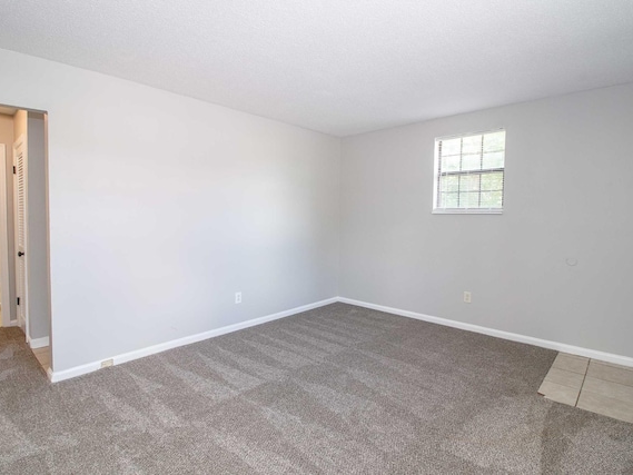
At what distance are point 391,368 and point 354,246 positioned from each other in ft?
7.78

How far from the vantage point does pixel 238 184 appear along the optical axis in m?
3.98

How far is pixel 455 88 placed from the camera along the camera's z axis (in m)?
3.21

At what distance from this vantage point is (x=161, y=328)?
341 centimetres

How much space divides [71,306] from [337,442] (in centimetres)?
234

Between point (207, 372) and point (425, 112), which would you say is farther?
point (425, 112)

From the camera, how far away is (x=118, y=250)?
10.1 feet

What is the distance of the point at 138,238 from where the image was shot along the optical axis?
319cm

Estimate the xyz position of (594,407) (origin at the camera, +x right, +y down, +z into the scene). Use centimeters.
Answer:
(192, 118, 248)

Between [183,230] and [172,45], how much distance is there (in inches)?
67.0

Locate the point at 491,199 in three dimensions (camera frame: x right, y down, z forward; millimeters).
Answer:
(1929, -418, 3952)

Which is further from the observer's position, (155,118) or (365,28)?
(155,118)

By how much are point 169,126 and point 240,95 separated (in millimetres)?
737

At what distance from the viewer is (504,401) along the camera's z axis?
8.35 feet

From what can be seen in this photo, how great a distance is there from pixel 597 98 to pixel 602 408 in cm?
261

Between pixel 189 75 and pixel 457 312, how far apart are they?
3.74 m

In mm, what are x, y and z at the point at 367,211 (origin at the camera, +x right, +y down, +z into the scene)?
(719, -360, 5016)

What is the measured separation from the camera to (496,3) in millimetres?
1934

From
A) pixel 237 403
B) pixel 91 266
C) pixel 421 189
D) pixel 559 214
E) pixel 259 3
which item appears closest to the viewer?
pixel 259 3

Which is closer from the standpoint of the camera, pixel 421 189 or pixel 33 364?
pixel 33 364

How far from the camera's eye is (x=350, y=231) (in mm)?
5248

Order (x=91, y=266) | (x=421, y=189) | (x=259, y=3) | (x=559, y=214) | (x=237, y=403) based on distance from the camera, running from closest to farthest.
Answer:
(x=259, y=3) < (x=237, y=403) < (x=91, y=266) < (x=559, y=214) < (x=421, y=189)

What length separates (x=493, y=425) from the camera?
224 centimetres
